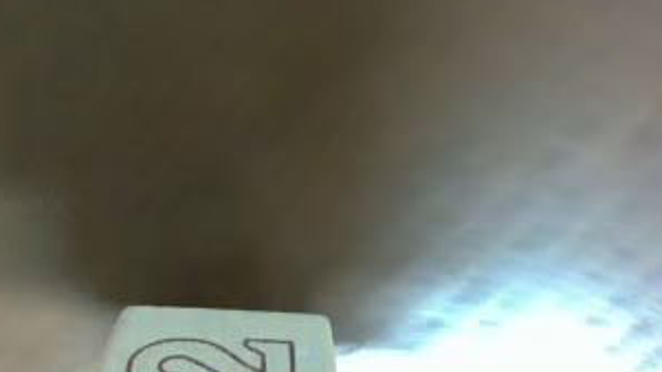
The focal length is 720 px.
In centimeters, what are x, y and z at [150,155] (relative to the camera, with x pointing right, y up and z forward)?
(-2.8, 0.5, 10.7)

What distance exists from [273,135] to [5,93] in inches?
1.67

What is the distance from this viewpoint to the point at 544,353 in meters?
0.12

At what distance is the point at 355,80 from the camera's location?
104 millimetres

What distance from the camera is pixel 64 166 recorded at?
10.7 centimetres

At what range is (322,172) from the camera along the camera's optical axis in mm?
108

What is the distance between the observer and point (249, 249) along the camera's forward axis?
0.11 meters

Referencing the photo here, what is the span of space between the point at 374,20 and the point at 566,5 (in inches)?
0.97

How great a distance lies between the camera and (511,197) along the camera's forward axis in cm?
10.9

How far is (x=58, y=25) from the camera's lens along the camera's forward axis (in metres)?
0.10

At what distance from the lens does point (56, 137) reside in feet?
0.35

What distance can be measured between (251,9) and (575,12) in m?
0.04

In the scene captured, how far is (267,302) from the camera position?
11.3 cm

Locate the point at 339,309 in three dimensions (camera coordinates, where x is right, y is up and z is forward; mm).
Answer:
(1, -19, 113)

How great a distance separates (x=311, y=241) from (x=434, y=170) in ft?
0.07

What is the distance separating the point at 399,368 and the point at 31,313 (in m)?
0.06

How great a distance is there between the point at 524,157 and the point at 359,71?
26 millimetres

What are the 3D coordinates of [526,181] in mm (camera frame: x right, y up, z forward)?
(27, 1, 108)
